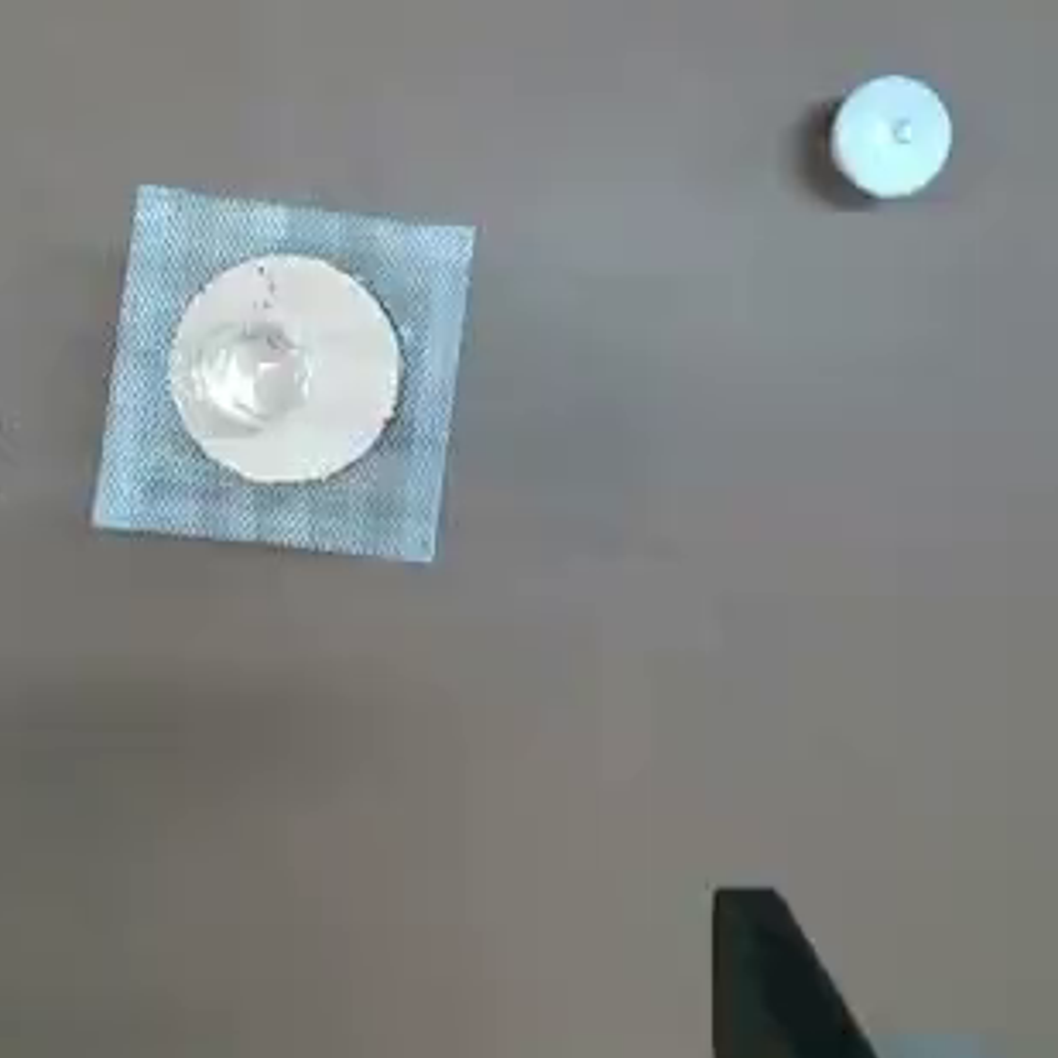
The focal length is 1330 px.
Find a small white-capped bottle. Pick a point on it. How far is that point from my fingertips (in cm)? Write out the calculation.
Where the fingertips would meet: pixel (335, 901), depth ≈ 15.6 cm
Small white-capped bottle: pixel (888, 138), depth ≈ 57.7 cm
Forward = object depth - fingertip depth = 57.7 - 15.6 = 42.1 cm
Right of the fingertips ≈ 21.8 cm
Down from the fingertips ≈ -18.5 cm
Distance = sqrt(forward^2 + right^2 + down^2) = sqrt(42.1^2 + 21.8^2 + (-18.5)^2) = 50.9 cm
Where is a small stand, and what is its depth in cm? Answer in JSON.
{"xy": [285, 368], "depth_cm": 48.0}
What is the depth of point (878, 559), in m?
0.614
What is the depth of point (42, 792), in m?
0.617
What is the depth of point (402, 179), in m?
0.605
